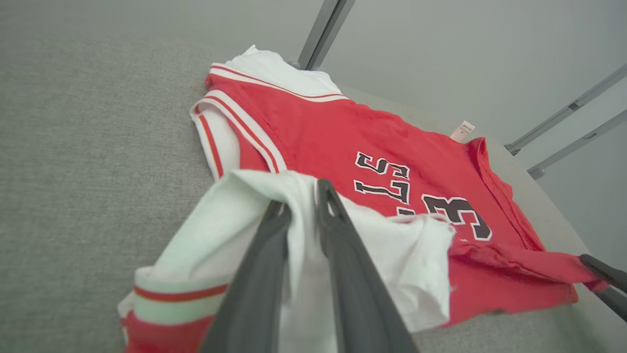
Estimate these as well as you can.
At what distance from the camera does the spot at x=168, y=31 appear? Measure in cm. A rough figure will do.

Approximately 49 cm

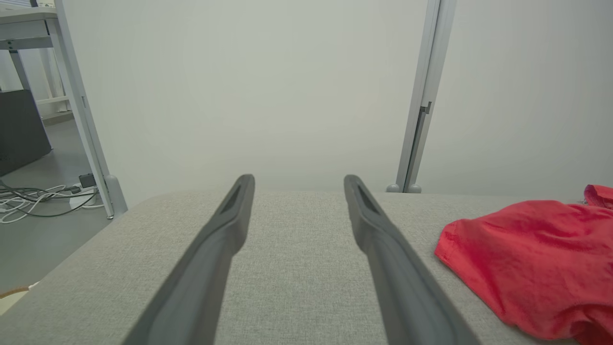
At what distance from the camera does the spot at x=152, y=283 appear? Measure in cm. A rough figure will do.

Approximately 26 cm

